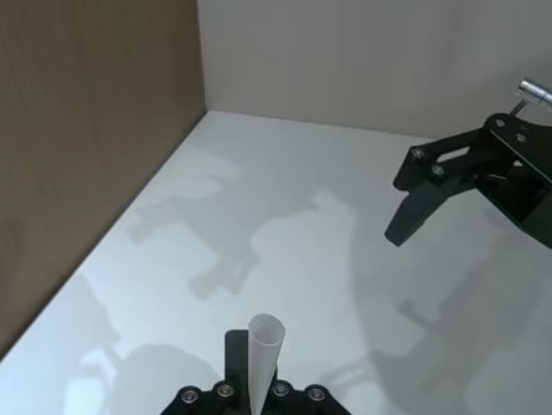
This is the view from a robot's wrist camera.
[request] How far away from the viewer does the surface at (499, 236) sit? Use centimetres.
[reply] Close to 57.4cm.
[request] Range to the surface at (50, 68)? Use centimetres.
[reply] It's roughly 42.5cm from the lens.
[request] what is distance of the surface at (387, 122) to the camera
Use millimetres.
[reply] Around 767mm.
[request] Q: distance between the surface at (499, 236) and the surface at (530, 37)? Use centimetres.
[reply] Best guess: 26.1cm.
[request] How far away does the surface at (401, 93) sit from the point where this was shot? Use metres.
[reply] It's about 0.733m away.
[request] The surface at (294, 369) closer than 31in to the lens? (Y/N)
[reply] Y.
